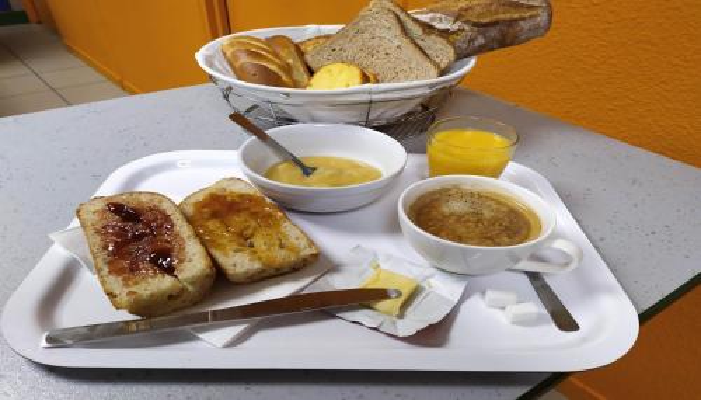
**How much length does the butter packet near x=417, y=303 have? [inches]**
3.4 inches

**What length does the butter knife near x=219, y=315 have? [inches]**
7.8 inches

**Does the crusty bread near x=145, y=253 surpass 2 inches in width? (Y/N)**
Y

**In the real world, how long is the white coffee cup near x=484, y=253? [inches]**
4.3 inches

